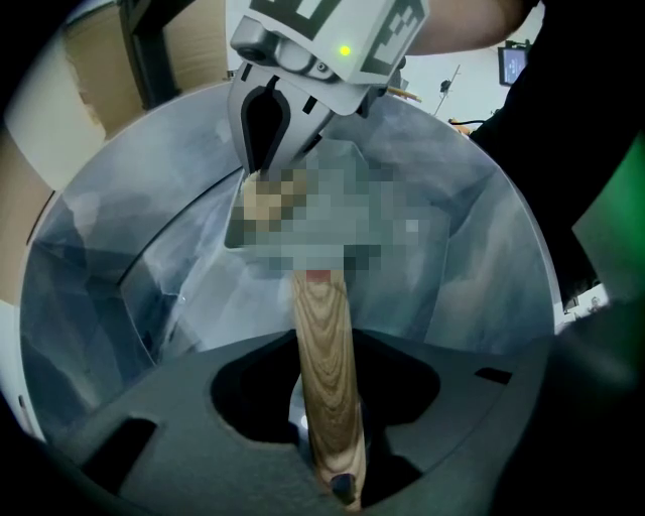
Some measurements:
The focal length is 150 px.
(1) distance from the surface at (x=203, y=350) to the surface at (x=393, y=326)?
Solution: Around 180 millimetres.
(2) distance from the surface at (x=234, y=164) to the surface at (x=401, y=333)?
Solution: Around 314 millimetres.
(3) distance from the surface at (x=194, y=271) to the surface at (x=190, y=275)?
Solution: Around 6 millimetres.
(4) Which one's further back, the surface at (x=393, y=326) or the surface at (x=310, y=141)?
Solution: I'd go with the surface at (x=393, y=326).
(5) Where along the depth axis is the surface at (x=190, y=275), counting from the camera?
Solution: It's 134 millimetres away.
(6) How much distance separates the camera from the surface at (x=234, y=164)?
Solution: That's 198 millimetres.
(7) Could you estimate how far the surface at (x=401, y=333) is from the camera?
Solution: Close to 130 millimetres.
